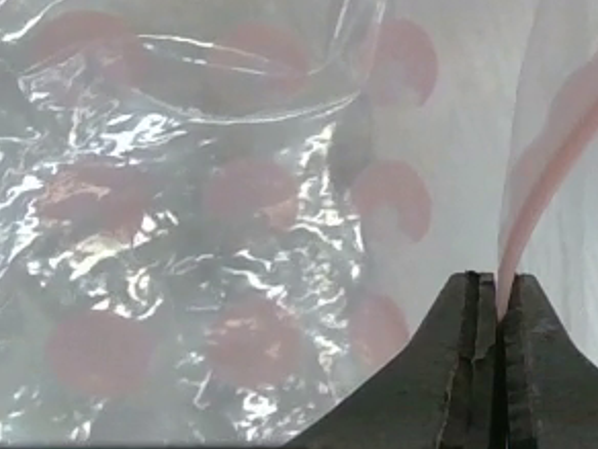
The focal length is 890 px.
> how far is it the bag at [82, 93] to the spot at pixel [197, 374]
9cm.
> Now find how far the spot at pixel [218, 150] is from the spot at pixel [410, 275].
7cm.
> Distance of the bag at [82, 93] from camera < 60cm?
Yes.
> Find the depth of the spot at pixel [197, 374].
30cm.
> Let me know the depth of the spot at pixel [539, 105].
27cm.
